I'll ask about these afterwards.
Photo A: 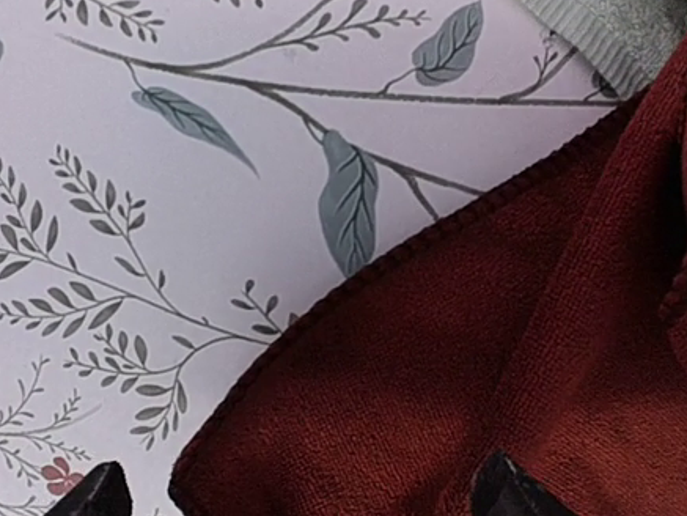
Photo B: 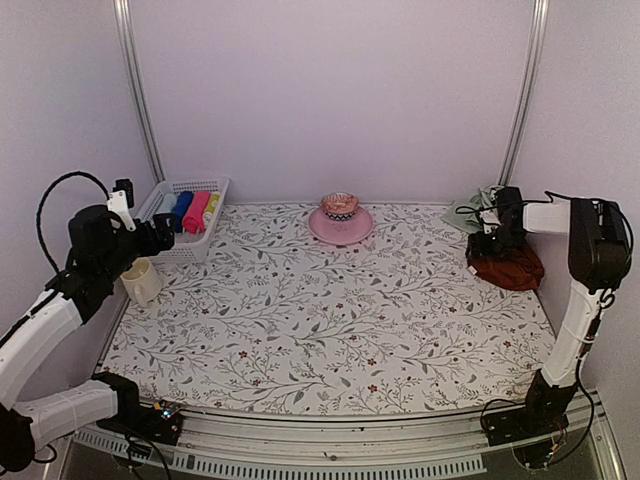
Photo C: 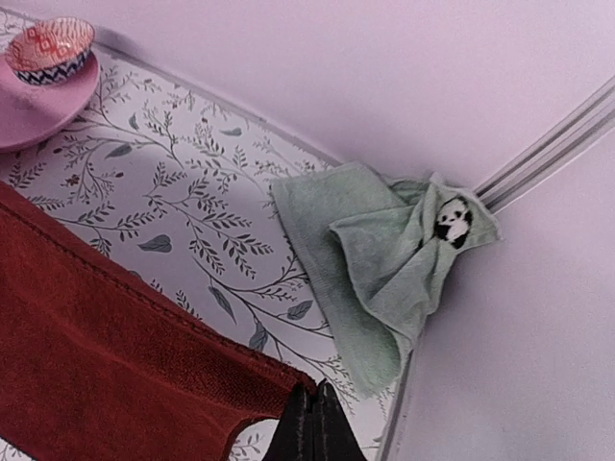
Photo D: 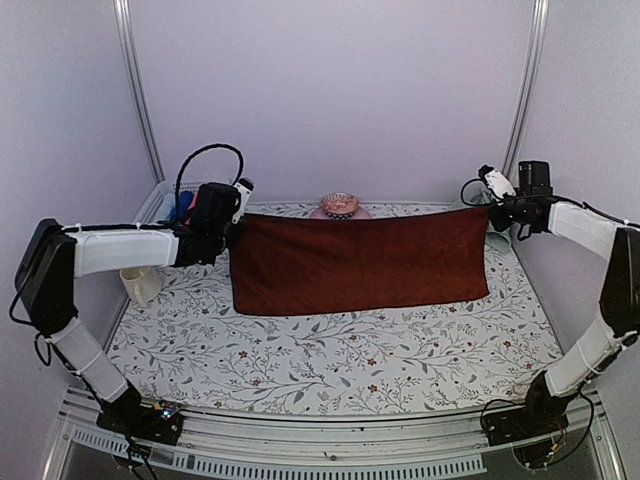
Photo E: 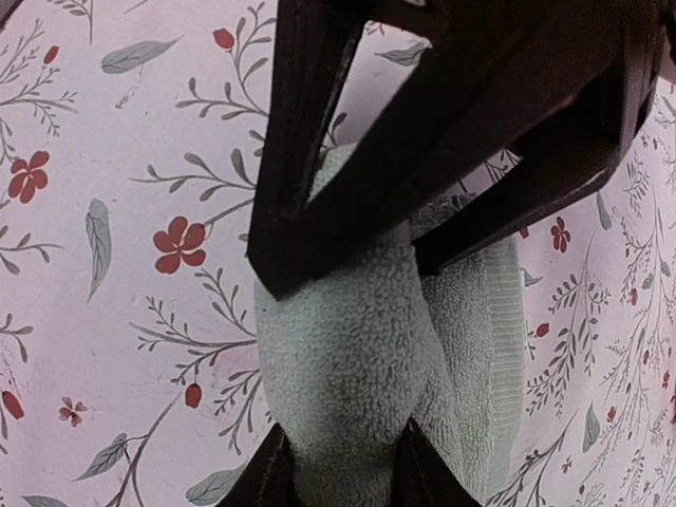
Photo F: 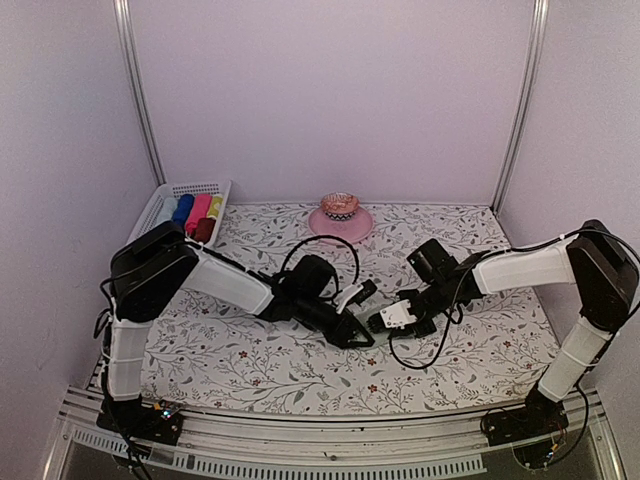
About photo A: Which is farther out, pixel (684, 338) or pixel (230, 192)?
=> Pixel (230, 192)
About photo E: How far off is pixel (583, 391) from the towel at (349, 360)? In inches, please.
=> 6.6 inches
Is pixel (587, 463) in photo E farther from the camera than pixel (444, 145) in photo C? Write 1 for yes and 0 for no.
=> 0
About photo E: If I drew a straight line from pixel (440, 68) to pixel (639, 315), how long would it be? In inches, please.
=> 9.8 inches
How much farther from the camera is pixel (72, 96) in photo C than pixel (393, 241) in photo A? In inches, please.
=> 6.2 inches
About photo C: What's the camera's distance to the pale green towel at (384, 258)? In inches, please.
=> 14.2 inches
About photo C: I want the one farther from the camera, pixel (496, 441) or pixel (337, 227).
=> Pixel (337, 227)
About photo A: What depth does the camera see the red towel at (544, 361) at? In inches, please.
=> 4.5 inches
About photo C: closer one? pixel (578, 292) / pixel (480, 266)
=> Pixel (578, 292)
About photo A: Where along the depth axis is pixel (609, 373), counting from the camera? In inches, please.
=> 5.3 inches
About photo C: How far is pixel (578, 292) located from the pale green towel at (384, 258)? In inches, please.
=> 8.3 inches
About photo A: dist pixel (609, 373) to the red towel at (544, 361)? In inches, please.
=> 1.4 inches
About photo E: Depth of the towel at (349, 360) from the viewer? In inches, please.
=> 2.9 inches
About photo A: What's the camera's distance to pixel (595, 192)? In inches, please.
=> 4.7 inches
